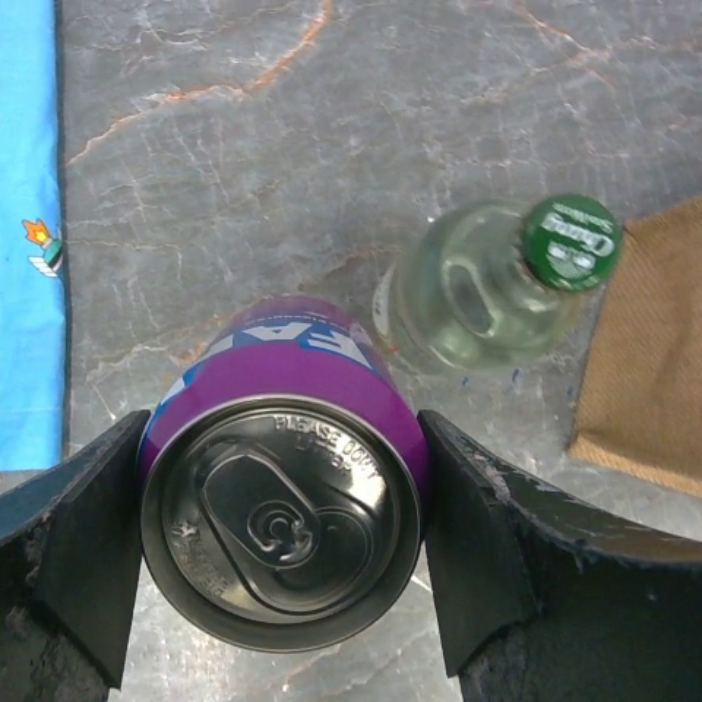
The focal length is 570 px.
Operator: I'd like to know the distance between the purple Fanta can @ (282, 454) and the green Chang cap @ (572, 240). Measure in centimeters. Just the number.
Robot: 9.8
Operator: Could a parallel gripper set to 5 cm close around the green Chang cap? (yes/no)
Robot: yes
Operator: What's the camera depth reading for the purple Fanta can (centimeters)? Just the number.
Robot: 10.6
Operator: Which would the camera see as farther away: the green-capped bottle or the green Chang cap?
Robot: green-capped bottle
